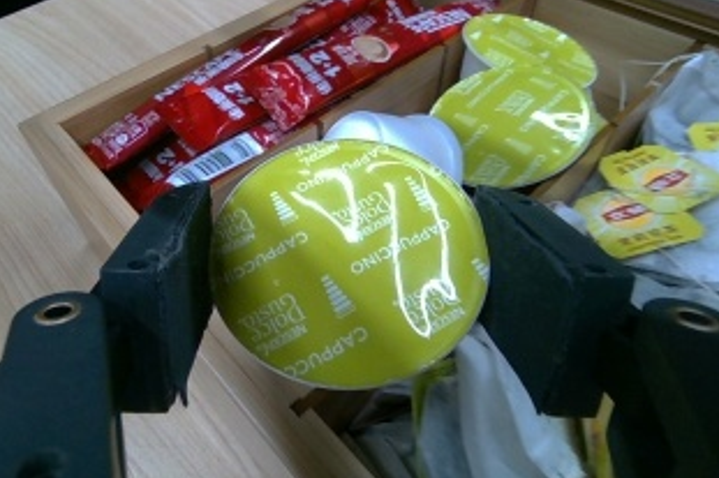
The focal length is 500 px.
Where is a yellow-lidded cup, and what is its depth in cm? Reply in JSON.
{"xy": [350, 250], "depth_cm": 8.1}
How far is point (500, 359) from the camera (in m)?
0.11
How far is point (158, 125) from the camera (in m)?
0.19
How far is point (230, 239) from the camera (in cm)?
8.8
